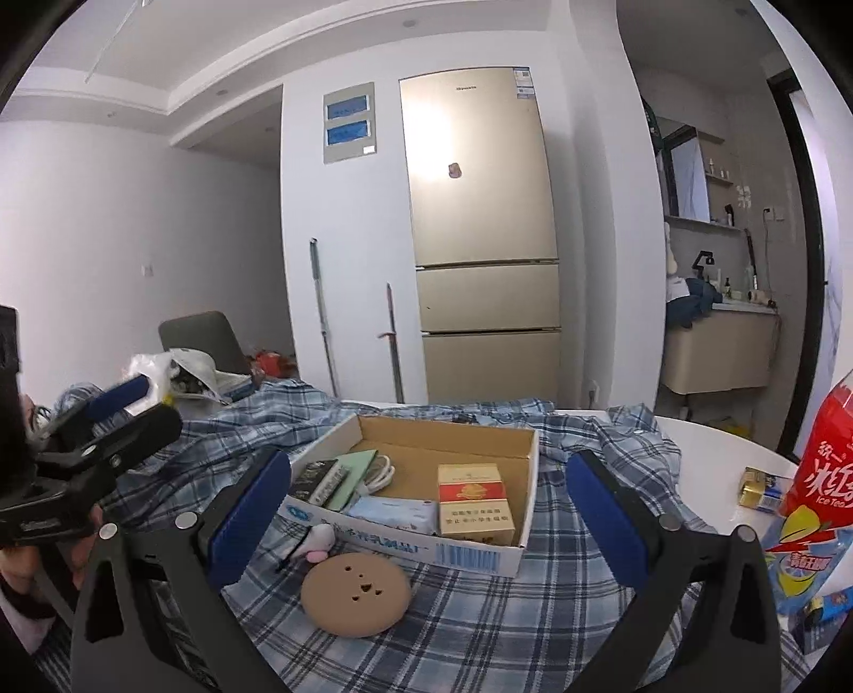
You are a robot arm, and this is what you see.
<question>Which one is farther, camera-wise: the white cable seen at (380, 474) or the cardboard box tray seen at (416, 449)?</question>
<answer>The cardboard box tray, I'd say.</answer>
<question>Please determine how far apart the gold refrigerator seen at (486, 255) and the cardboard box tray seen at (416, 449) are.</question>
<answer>Looks like 88 cm.</answer>
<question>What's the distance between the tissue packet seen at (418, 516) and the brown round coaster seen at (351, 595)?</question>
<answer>About 9 cm.</answer>
